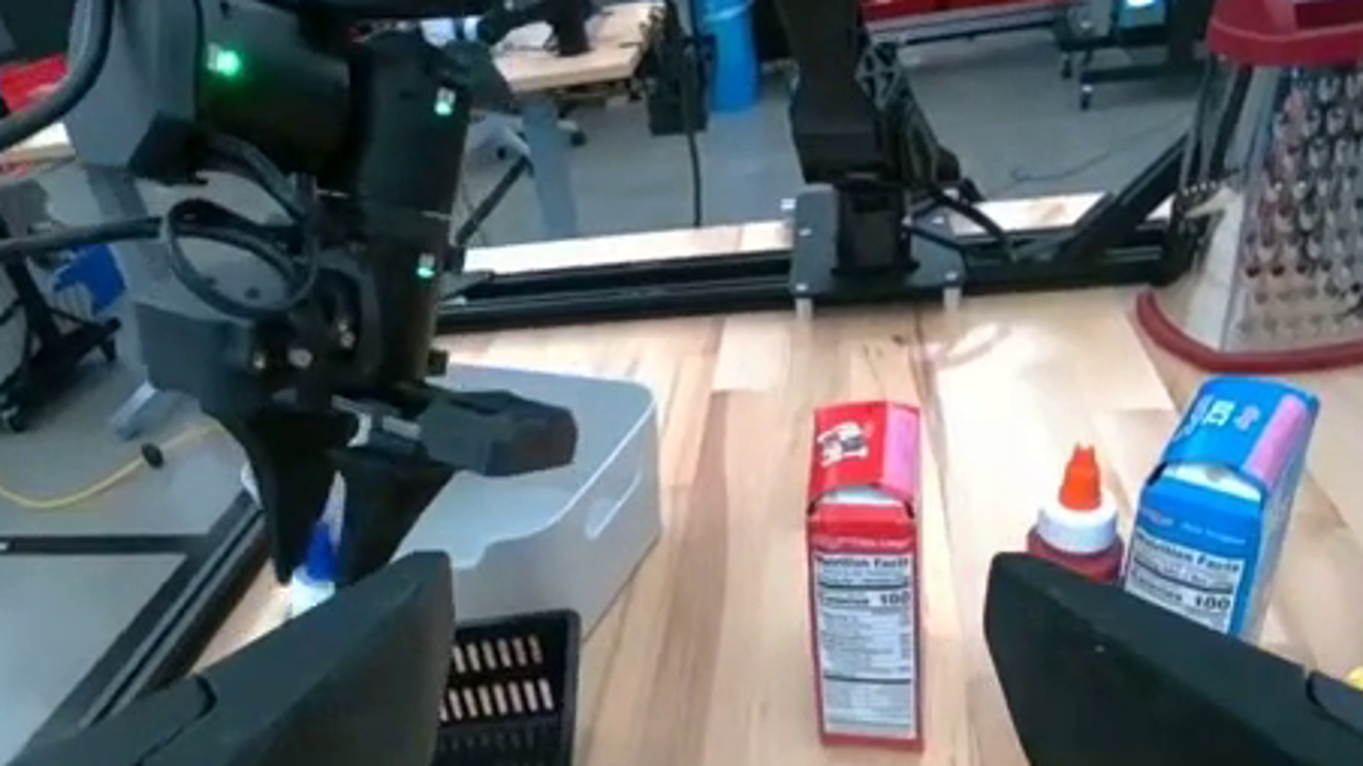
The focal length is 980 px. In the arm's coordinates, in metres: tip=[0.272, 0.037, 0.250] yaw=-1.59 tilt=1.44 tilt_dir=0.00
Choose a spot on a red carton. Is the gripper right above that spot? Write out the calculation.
Red carton: pixel (860, 499)
Going straight down, the gripper lands: below the picture
Error right in the picture ≈ 0.048 m
Error up in the picture ≈ 0.202 m
Picture right, in the arm's axes = (cos(yaw), sin(yaw)) = (cos(-1.59), sin(-1.59)) = (-0.019, -1.000)
Picture up, in the arm's axes = (-sin(yaw), cos(yaw)) = (1.000, -0.019)
Move = error right · picture right + error up · picture up = 0.048 · (-0.019, -1.000) + 0.202 · (1.000, -0.019) = (0.201, -0.052) m
New position = tip + move = (0.272, 0.037) + (0.201, -0.052) = (0.473, -0.015) m
Distance to move = √(0.201² + (-0.052)²) = 0.208 m
Lined up (within 0.02 m)? 0.208 ≥ 0.02, so no
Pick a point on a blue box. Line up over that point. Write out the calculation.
Blue box: pixel (1222, 484)
Going straight down, the gripper lands: below the picture
Error right in the picture ≈ 0.162 m
Error up in the picture ≈ 0.182 m
Picture right, in the arm's axes = (cos(yaw), sin(yaw)) = (cos(-1.59), sin(-1.59)) = (-0.019, -1.000)
Picture up, in the arm's axes = (-sin(yaw), cos(yaw)) = (1.000, -0.019)
Move = error right · picture right + error up · picture up = 0.162 · (-0.019, -1.000) + 0.182 · (1.000, -0.019) = (0.179, -0.165) m
New position = tip + move = (0.272, 0.037) + (0.179, -0.165) = (0.451, -0.128) m
Distance to move = √(0.179² + (-0.165)²) = 0.243 m
Lined up already (within 0.02 m)? 0.243 ≥ 0.02, so no
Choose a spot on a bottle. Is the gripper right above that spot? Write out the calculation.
Bottle: pixel (1075, 532)
Going straight down, the gripper lands: below the picture
Error right in the picture ≈ 0.128 m
Error up in the picture ≈ 0.213 m
Picture right, in the arm's axes = (cos(yaw), sin(yaw)) = (cos(-1.59), sin(-1.59)) = (-0.019, -1.000)
Picture up, in the arm's axes = (-sin(yaw), cos(yaw)) = (1.000, -0.019)
Move = error right · picture right + error up · picture up = 0.128 · (-0.019, -1.000) + 0.213 · (1.000, -0.019) = (0.211, -0.132) m
New position = tip + move = (0.272, 0.037) + (0.211, -0.132) = (0.483, -0.095) m
Distance to move = √(0.211² + (-0.132)²) = 0.249 m
Lined up (within 0.02 m)? 0.249 ≥ 0.02, so no
